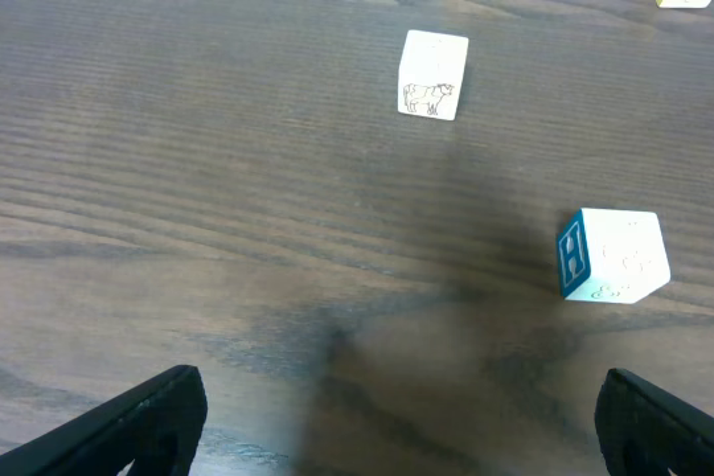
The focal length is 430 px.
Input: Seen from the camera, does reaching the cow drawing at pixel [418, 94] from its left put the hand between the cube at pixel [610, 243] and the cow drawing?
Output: No
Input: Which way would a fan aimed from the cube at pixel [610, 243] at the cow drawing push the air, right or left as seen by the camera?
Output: Left
